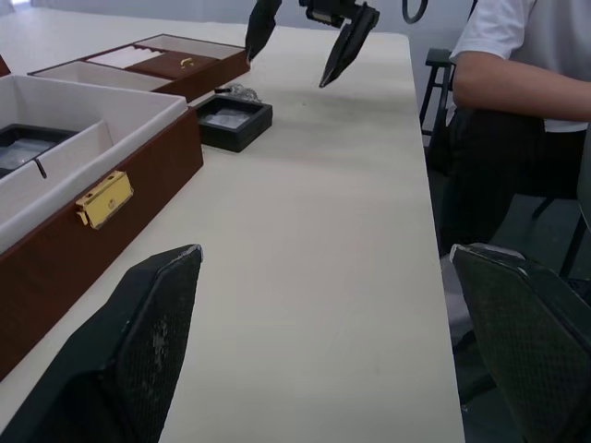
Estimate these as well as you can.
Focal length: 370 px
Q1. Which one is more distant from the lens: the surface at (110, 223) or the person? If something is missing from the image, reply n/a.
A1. the person

